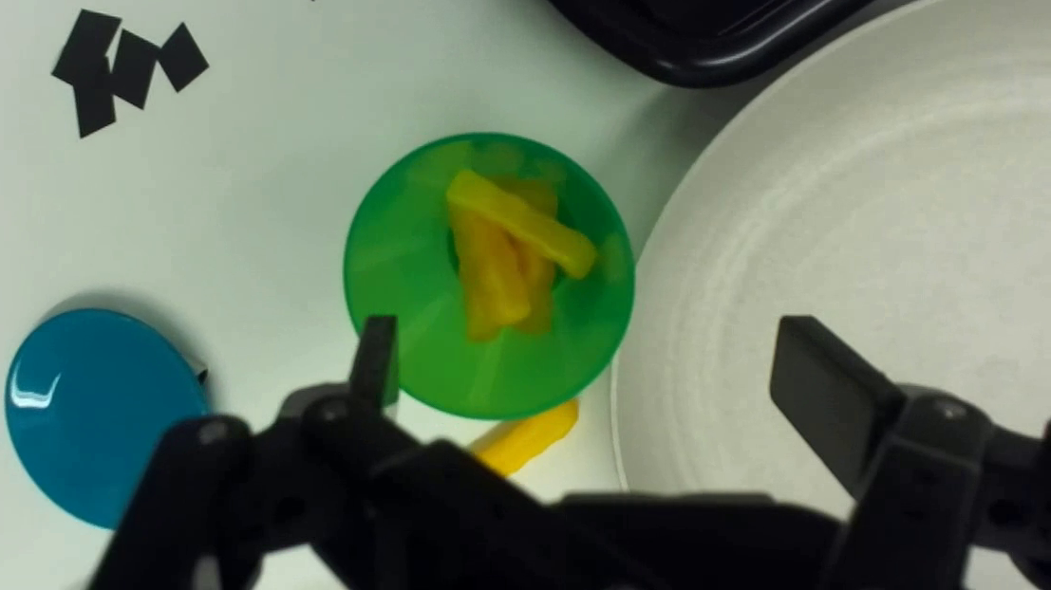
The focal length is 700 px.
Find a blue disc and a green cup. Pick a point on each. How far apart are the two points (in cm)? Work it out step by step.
Blue disc: pixel (103, 410), depth ~ 29.6 cm
Green cup: pixel (416, 285), depth ~ 22.4 cm
Difference across the image ~ 14.8 cm
Depth difference = 29.6 - 22.4 = 7.2 cm
Straight-line distance = sqrt(difference across the image**2 + depth difference**2) = sqrt(14.8**2 + 7.2**2) = 16.5 cm
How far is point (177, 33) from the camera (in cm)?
27.1
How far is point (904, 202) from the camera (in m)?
0.229
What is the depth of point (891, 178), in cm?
22.7
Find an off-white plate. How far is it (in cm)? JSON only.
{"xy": [880, 192], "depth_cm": 22.9}
